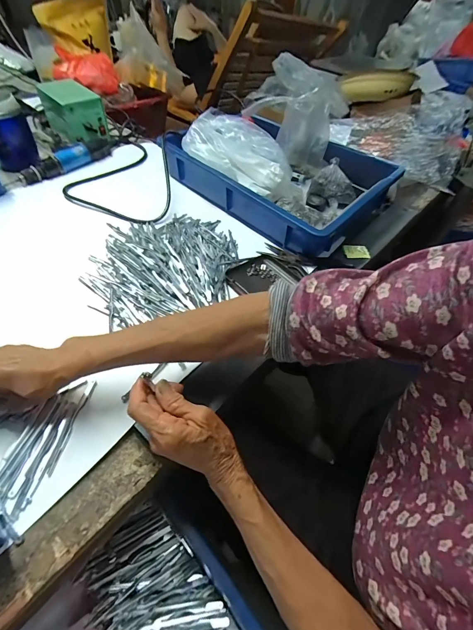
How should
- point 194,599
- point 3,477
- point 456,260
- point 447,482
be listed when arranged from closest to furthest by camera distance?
point 456,260 < point 447,482 < point 3,477 < point 194,599

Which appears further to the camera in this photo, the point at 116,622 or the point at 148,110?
the point at 148,110

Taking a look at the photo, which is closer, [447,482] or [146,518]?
[447,482]

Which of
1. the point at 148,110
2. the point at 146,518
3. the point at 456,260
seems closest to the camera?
the point at 456,260

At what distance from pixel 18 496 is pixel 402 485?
35.9 cm

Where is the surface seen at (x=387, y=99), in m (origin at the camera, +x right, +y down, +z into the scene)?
(0.370, -0.528, 0.757)

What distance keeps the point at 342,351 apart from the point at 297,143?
627 millimetres

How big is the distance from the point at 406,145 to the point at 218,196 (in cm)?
45.5

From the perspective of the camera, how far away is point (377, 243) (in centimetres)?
59.0

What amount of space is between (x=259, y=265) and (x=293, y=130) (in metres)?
0.37

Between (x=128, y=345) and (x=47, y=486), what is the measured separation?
15.4 cm

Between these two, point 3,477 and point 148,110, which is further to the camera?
point 148,110

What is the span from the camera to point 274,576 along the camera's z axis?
0.858 ft

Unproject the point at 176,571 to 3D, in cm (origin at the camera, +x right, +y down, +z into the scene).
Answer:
(-7.1, 30.3, 36.5)

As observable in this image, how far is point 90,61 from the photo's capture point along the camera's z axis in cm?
95.1

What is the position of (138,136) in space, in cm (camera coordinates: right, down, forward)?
(-26.9, -49.3, 85.5)

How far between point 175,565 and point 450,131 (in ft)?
3.00

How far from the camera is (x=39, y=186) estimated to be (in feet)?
2.12

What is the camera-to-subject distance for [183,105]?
160.5 cm

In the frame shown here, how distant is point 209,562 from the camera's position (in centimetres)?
34.9

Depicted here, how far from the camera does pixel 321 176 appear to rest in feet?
2.05

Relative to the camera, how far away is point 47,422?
335 mm

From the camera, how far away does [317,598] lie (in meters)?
0.25
